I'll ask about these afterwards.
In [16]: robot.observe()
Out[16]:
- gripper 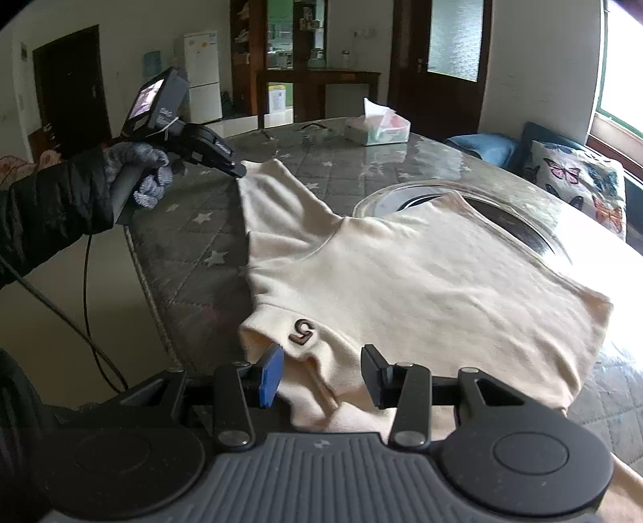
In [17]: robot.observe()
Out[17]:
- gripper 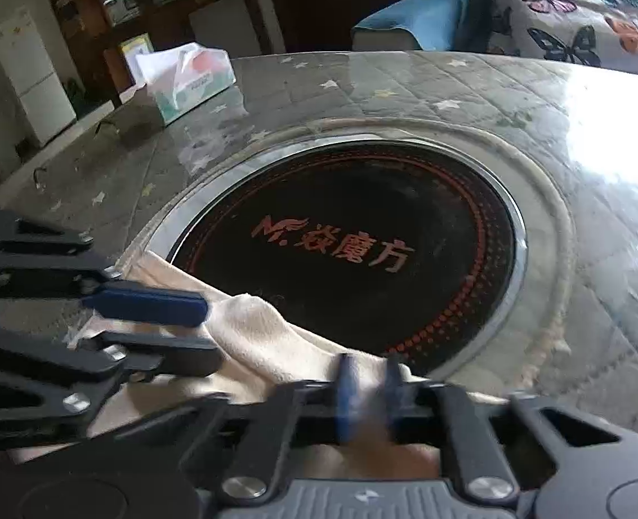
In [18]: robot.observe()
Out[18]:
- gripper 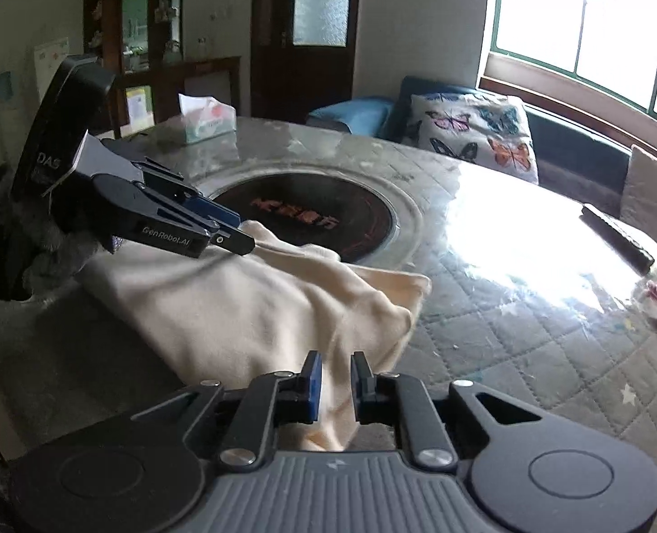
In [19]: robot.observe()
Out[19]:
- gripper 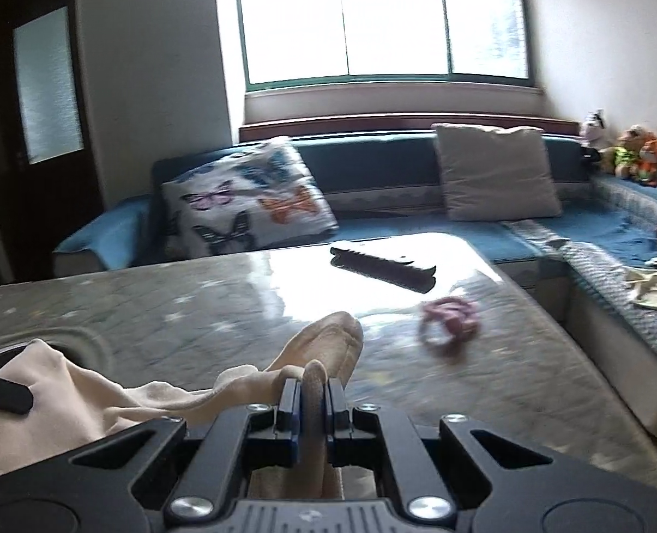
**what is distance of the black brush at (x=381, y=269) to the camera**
Roughly 52.0 centimetres.

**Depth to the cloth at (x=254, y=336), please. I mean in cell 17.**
Depth: 19.7 centimetres.

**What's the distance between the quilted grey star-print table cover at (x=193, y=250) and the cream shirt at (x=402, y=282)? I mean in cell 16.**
approx 21.4 centimetres

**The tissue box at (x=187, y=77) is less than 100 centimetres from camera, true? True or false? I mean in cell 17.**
true

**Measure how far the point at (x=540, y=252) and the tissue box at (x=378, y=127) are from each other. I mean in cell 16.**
Around 40.1 centimetres, point to point.

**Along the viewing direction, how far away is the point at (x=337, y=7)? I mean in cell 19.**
About 232.3 centimetres.

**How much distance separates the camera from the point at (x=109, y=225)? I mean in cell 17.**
I'd say 35.1 centimetres.

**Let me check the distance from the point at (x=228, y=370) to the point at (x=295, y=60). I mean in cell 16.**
Roughly 357.9 centimetres in a straight line.

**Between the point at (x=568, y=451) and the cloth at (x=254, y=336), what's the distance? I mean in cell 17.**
They're about 15.9 centimetres apart.

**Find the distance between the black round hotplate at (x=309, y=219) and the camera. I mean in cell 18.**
Approximately 37.1 centimetres.

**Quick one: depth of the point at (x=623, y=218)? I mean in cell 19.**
Looks like 157.0 centimetres.

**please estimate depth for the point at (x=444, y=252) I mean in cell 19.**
56.3 centimetres, roughly.

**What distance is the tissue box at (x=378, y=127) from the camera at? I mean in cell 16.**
Maybe 54.9 centimetres.

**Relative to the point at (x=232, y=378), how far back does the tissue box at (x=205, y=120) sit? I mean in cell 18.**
by 42.0 centimetres

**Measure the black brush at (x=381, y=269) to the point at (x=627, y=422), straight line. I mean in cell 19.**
Roughly 35.1 centimetres.

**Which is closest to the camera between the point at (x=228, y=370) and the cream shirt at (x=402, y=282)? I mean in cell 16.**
It looks like the point at (x=228, y=370) is nearer.

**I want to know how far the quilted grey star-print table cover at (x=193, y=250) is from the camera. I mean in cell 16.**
29.6 centimetres, roughly.

